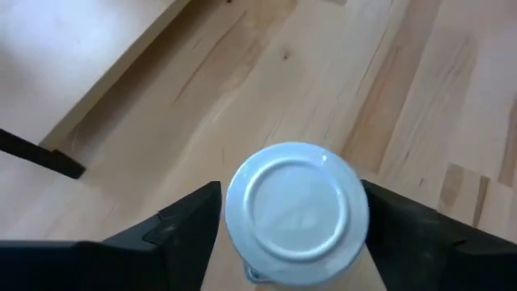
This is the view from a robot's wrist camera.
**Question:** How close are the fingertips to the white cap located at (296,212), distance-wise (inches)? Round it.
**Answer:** 1 inch.

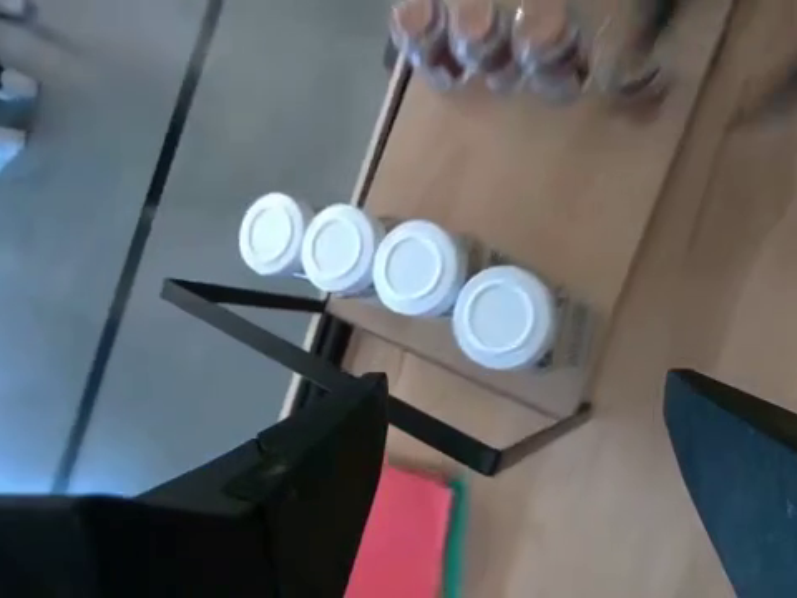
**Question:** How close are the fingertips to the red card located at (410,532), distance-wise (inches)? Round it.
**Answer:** 12 inches.

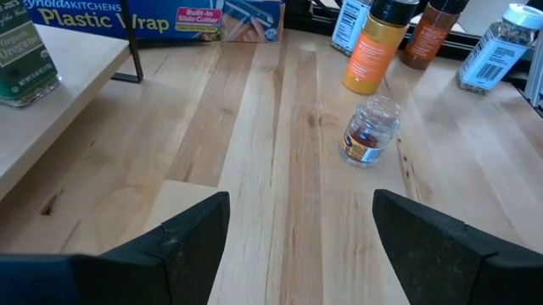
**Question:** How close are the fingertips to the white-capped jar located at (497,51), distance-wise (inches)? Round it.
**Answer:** 16 inches.

